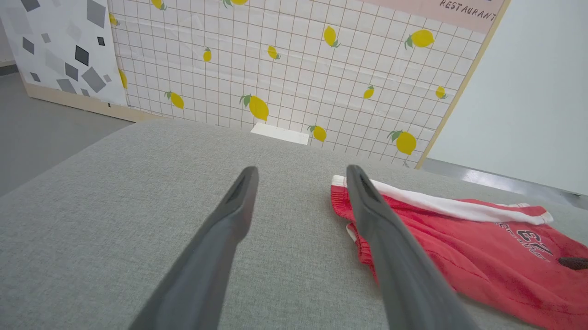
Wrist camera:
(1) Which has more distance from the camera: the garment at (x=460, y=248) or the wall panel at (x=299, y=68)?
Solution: It would be the wall panel.
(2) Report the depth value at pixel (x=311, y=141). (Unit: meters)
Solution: 0.917 meters, roughly.
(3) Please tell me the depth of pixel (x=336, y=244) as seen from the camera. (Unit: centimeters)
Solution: 21.3 centimeters, roughly.
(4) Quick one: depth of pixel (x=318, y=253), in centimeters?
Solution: Approximately 20.1 centimeters.
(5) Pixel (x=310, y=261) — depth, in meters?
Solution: That's 0.194 meters.
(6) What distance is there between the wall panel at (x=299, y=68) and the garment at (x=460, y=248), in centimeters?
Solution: I get 71.3 centimeters.
